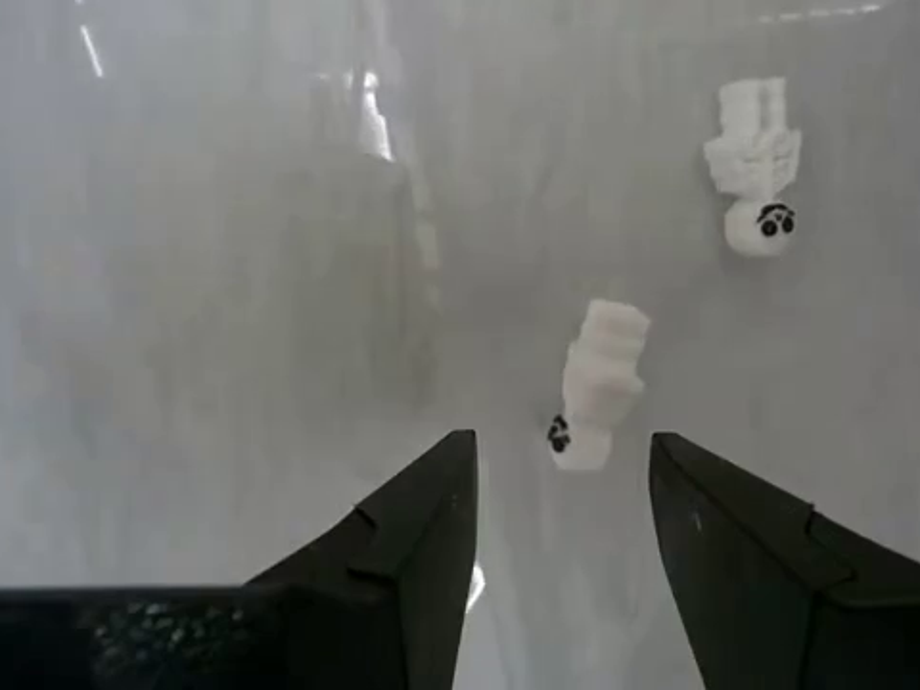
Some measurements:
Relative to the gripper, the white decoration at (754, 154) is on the right.
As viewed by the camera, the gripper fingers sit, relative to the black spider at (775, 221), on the left.
